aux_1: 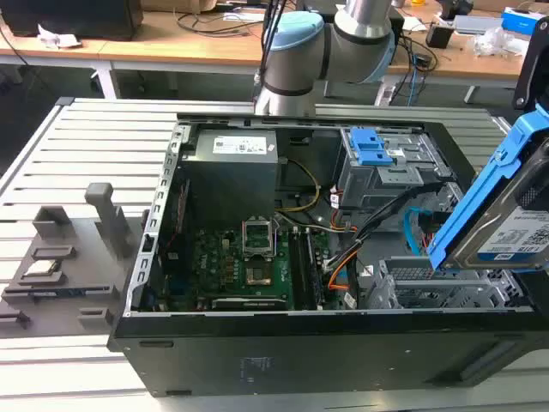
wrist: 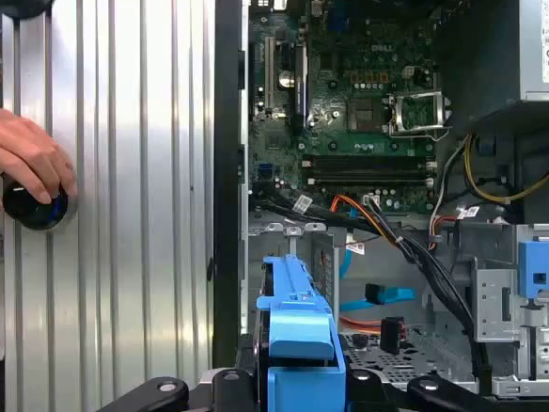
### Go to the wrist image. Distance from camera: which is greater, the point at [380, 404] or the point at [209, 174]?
point at [209, 174]

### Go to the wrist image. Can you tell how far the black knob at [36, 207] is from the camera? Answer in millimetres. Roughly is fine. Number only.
410

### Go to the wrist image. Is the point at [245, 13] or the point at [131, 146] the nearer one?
point at [245, 13]

